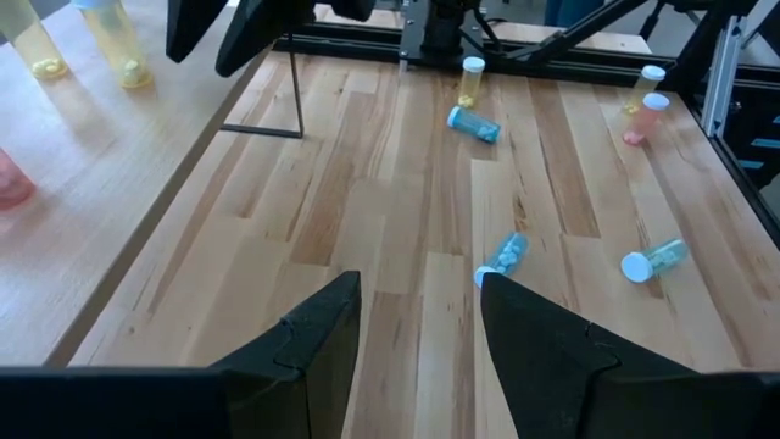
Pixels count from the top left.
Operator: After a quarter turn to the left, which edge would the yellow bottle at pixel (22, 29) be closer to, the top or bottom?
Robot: bottom
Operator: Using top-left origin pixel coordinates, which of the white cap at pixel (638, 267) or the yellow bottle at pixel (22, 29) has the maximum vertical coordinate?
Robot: the white cap
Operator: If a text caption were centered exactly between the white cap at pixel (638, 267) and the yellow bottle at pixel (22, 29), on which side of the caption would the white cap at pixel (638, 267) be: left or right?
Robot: right
